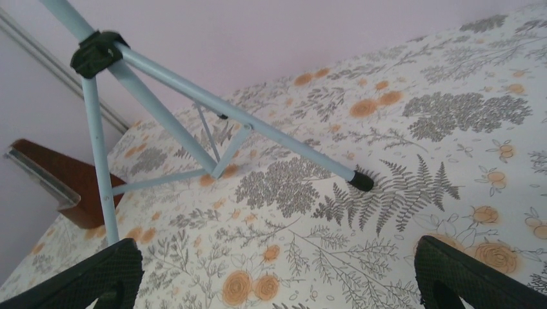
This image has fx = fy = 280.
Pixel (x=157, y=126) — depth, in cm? approx. 76.6 centimeters
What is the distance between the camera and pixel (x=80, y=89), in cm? approx. 79.6 centimeters
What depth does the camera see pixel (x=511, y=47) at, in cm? approx. 36.5 centimeters
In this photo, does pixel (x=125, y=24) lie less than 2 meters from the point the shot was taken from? yes
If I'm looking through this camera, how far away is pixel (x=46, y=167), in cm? approx. 49.5 centimeters
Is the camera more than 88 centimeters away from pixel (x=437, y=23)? no
